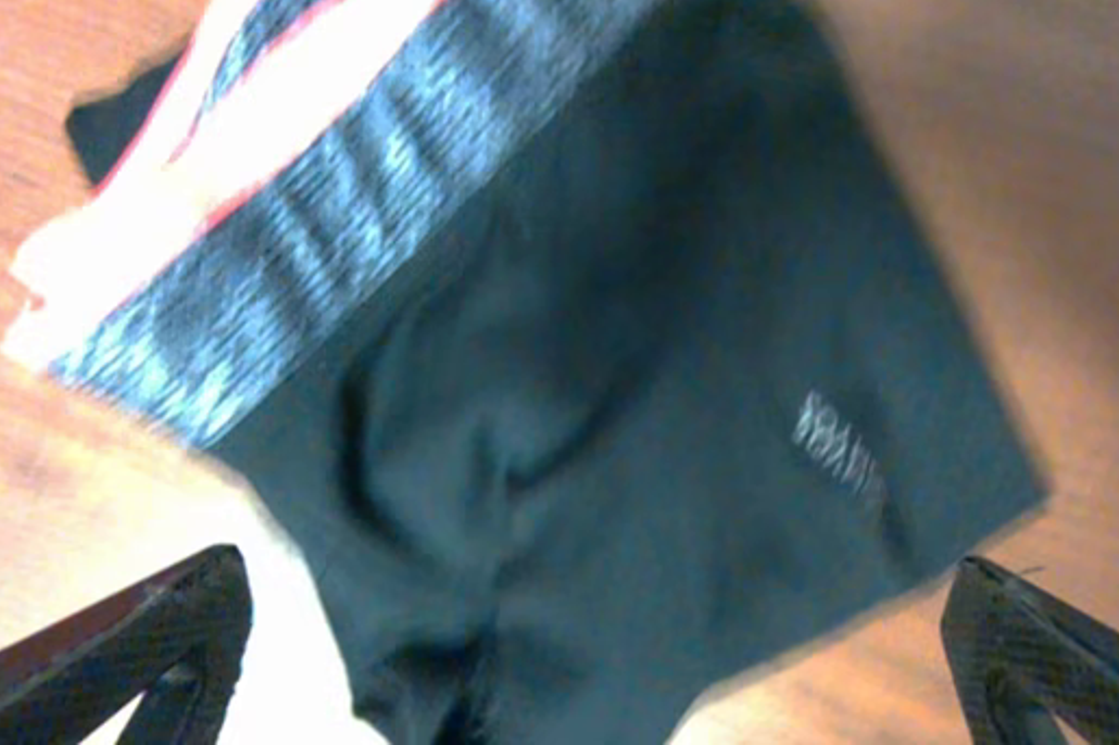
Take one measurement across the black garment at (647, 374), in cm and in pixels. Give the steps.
Physical span ≈ 21.5 cm
Opposite edges: (315, 575), (906, 218)
Span in pixels = √((906 − 315)² + (575 − 218)²) = 690 px
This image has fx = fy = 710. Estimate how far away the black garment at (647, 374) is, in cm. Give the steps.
Depth = focal length × physical span / span in pixels = 710 × 21.5 / 690 = 22.1 cm
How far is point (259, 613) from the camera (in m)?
0.229
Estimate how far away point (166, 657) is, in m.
0.078
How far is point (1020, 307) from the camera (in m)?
0.213
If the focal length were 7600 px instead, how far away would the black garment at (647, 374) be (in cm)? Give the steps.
Depth = focal length × physical span / span in pixels = 7600 × 21.5 / 690 = 236.8 cm
